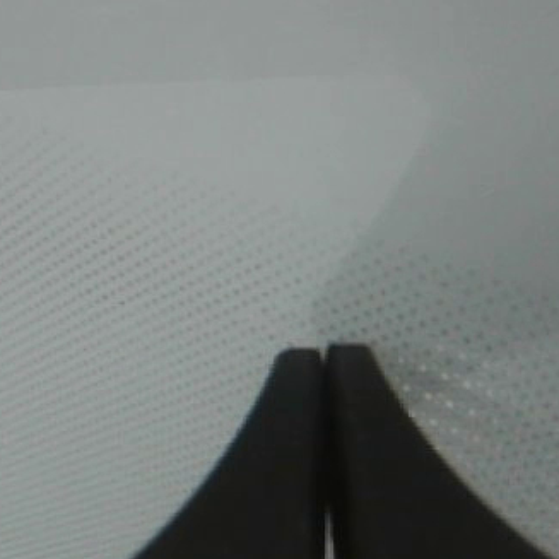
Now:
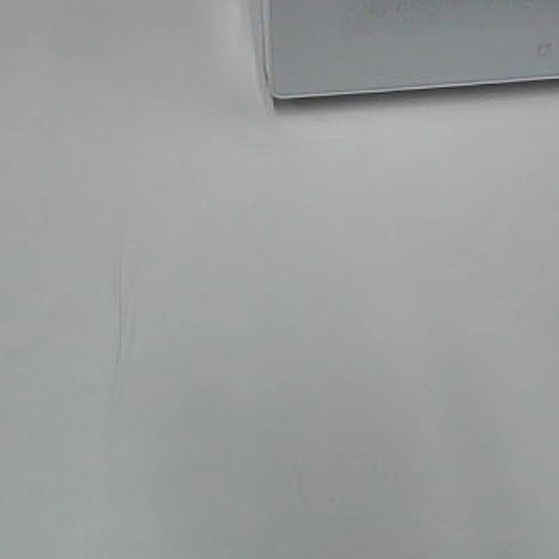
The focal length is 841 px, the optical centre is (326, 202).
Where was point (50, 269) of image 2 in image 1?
out of view
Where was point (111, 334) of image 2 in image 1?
out of view
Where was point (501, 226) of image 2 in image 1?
out of view
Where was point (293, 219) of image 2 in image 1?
out of view
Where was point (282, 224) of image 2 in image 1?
out of view
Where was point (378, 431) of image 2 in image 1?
out of view
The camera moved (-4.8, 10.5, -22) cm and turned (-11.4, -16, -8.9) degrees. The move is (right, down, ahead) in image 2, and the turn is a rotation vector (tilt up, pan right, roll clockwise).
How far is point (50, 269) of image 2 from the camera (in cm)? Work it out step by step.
Same point in image 1: out of view, so can't triangulate
Depth by eye ~ 46.2 cm
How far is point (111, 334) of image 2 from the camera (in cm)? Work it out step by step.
Same point in image 1: out of view, so can't triangulate
Depth by eye ~ 43.5 cm
